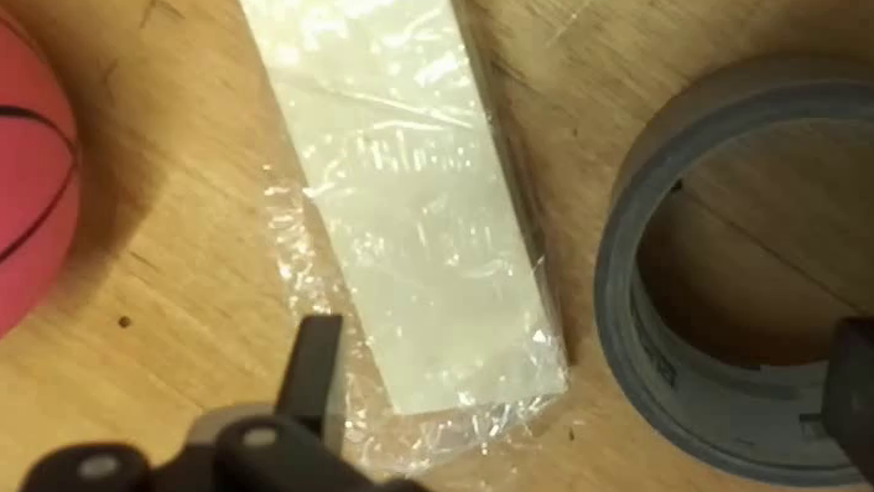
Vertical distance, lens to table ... 24.2 centimetres
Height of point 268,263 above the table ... 0.0 centimetres
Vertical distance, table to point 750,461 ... 4.8 centimetres
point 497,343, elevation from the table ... 1.9 centimetres
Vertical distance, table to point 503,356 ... 1.9 centimetres
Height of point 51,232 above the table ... 4.9 centimetres
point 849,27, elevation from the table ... 0.0 centimetres
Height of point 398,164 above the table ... 1.8 centimetres
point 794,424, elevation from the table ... 3.0 centimetres
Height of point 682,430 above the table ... 4.8 centimetres
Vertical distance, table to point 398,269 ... 1.8 centimetres
